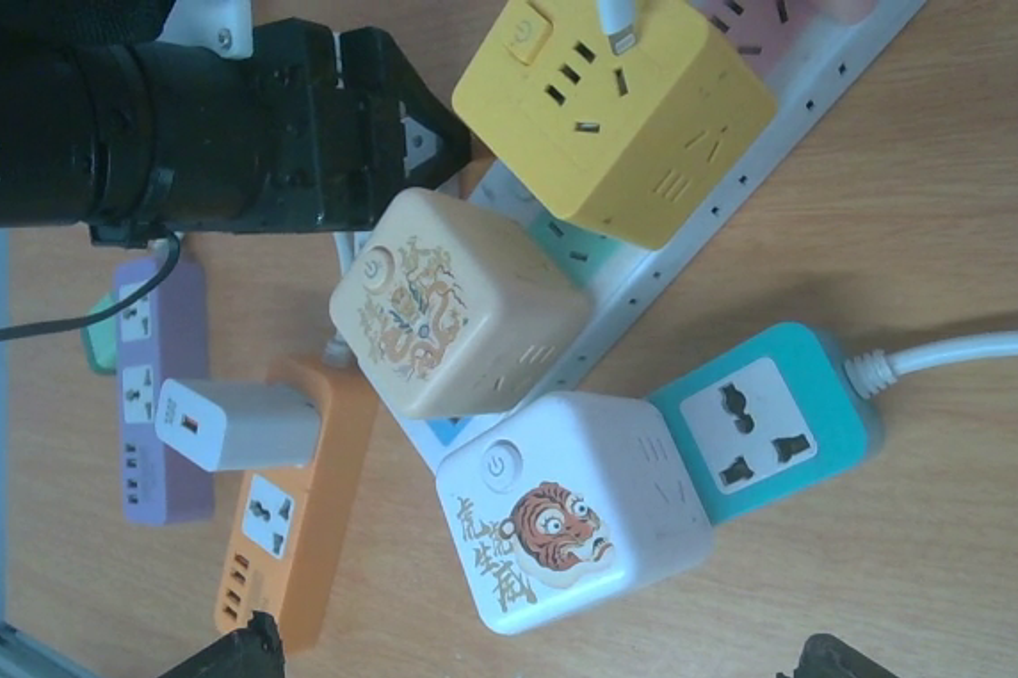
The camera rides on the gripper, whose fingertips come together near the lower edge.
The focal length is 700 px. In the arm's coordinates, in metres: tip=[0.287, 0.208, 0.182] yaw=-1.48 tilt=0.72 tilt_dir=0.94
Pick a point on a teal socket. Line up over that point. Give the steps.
Teal socket: pixel (766, 419)
Where the gripper would land: (814, 521)
Error right in the picture: about -0.008 m
Error up in the picture: about 0.035 m
Picture right, in the arm's axes = (cos(yaw), sin(yaw)) = (cos(-1.48), sin(-1.48)) = (0.091, -0.996)
Picture up, in the arm's axes = (-sin(yaw), cos(yaw)) = (0.996, 0.091)
Move = error right * picture right + error up * picture up = -0.008 * (0.091, -0.996) + 0.035 * (0.996, 0.091) = (0.034, 0.011) m
New position = tip + move = (0.287, 0.208) + (0.034, 0.011) = (0.321, 0.219) m
Distance to move = sqrt(0.034^2 + 0.011^2) = 0.036 m
Already lined up (within 0.02 m)? 0.036 >= 0.02, so no
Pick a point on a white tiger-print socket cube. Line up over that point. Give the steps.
White tiger-print socket cube: pixel (573, 506)
Where the gripper would land: (814, 521)
Error right in the picture: about -0.041 m
Error up in the picture: about 0.012 m
Picture right, in the arm's axes = (cos(yaw), sin(yaw)) = (cos(-1.48), sin(-1.48)) = (0.091, -0.996)
Picture up, in the arm's axes = (-sin(yaw), cos(yaw)) = (0.996, 0.091)
Move = error right * picture right + error up * picture up = -0.041 * (0.091, -0.996) + 0.012 * (0.996, 0.091) = (0.008, 0.042) m
New position = tip + move = (0.287, 0.208) + (0.008, 0.042) = (0.295, 0.250) m
Distance to move = sqrt(0.008^2 + 0.042^2) = 0.043 m
Already lined up (within 0.02 m)? 0.043 >= 0.02, so no
